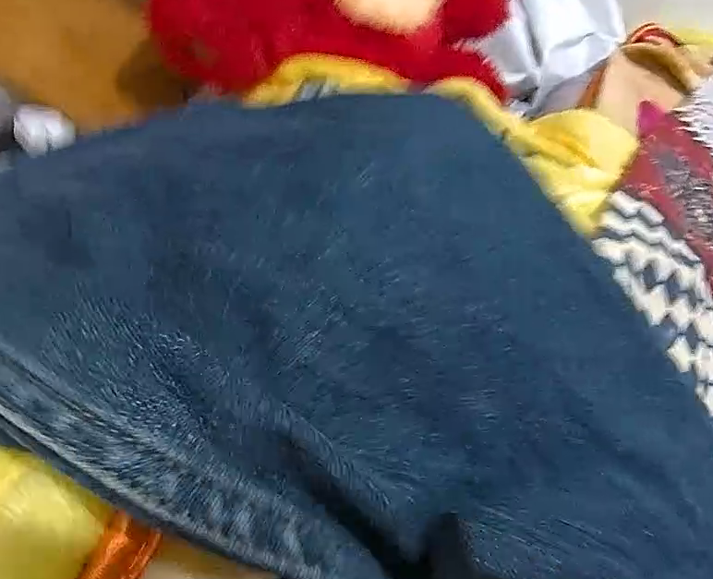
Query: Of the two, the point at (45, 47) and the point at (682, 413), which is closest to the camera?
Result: the point at (682, 413)
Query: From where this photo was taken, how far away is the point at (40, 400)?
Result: approximately 8.3 centimetres
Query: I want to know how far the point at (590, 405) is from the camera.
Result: approximately 13.0 centimetres
